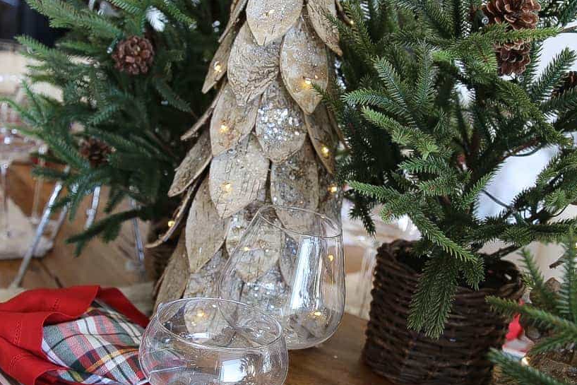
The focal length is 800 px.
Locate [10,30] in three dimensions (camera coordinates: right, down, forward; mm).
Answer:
(-2511, -1464, 7359)

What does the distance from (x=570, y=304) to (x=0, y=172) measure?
1.30 meters

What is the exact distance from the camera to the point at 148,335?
0.65m

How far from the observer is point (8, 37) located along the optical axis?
7378 millimetres

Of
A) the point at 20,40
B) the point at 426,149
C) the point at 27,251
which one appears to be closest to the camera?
the point at 426,149

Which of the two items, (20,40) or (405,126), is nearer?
(405,126)

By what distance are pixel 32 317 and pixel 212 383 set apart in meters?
0.24

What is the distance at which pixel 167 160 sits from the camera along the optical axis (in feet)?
3.69

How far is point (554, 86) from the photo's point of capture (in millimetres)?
728

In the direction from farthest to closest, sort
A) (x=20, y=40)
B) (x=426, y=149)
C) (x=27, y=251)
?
(x=27, y=251) → (x=20, y=40) → (x=426, y=149)

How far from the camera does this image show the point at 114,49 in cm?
108

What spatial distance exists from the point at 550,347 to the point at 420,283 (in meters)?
0.29

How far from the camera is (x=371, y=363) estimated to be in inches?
34.9

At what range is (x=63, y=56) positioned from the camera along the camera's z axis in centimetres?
113

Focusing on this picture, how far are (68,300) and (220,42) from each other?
12.8 inches

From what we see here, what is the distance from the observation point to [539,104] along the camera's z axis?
74 centimetres

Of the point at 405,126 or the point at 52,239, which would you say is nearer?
the point at 405,126

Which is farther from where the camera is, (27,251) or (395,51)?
(27,251)

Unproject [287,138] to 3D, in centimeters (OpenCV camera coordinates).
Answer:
(0, -6, 88)

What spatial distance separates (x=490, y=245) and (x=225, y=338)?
31.3 inches

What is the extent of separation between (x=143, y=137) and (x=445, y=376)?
0.54m

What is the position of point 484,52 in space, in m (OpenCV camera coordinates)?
(0.17, -0.12, 0.67)

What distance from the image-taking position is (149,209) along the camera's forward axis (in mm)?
1142
